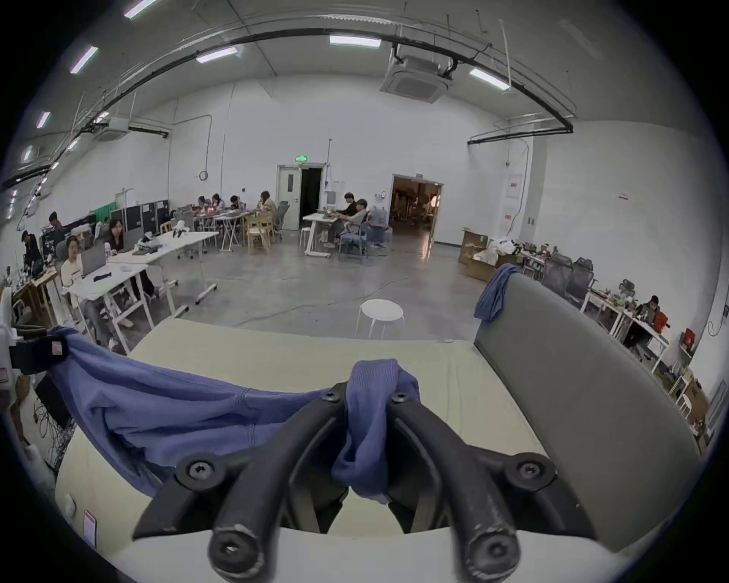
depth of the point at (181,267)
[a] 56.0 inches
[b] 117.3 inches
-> [b] 117.3 inches
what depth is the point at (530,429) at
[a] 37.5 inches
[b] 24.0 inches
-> [b] 24.0 inches
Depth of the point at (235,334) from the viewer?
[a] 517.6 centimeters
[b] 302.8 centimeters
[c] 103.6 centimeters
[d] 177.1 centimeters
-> [c] 103.6 centimeters
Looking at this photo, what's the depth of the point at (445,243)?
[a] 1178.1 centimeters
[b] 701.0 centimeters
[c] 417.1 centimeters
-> [b] 701.0 centimeters
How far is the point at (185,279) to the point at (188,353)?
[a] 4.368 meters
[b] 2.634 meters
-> [b] 2.634 meters
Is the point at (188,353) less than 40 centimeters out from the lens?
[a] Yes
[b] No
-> [b] No
